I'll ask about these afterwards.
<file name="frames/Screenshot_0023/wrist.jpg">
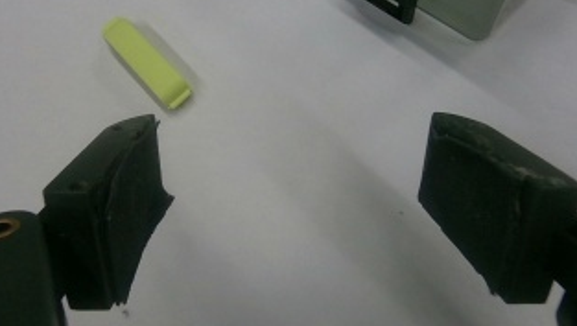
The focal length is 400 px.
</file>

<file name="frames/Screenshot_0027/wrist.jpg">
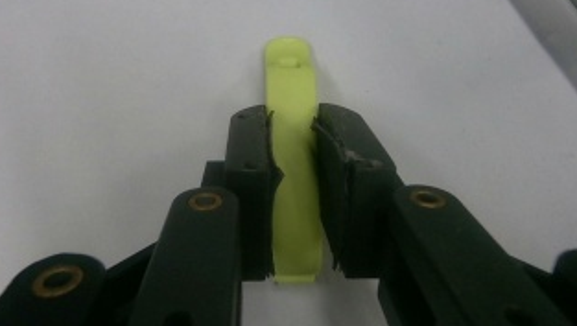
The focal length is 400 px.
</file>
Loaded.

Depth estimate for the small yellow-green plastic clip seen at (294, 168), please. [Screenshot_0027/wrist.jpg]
0.089 m
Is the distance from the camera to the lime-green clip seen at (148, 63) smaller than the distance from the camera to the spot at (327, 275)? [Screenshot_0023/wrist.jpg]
Nope
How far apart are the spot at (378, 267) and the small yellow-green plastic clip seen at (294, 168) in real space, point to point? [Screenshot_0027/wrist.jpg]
0.027 m
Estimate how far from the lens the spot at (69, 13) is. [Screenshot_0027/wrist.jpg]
0.124 m
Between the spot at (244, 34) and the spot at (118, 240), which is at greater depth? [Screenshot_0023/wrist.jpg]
The spot at (244, 34)
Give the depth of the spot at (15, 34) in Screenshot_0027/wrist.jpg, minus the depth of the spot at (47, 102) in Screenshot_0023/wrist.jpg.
-0.061 m
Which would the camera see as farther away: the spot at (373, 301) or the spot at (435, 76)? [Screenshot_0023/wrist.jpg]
The spot at (435, 76)
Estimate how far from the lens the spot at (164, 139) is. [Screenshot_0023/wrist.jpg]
0.164 m
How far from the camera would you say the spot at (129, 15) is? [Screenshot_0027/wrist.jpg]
0.123 m
